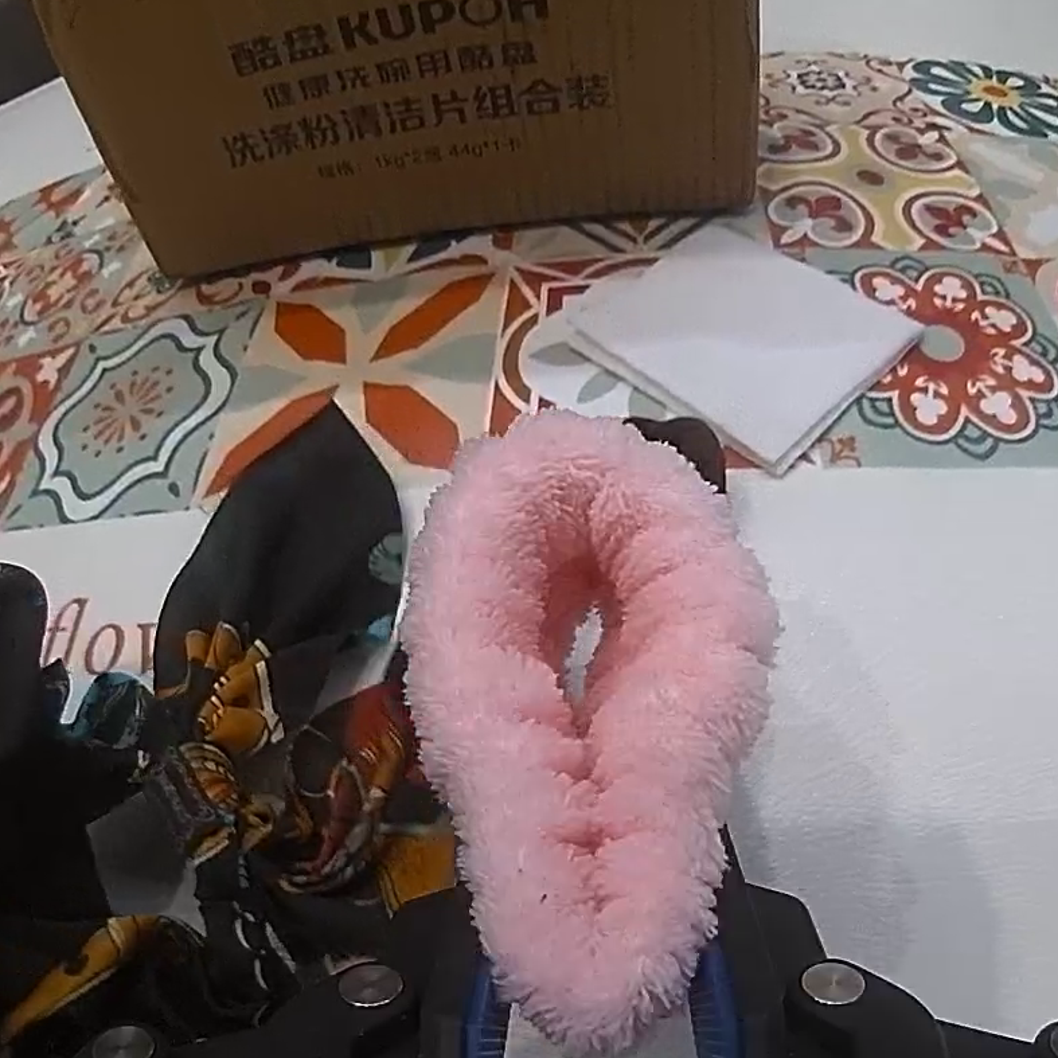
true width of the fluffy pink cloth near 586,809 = 1.6 inches.
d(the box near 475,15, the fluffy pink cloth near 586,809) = 9.2 inches.
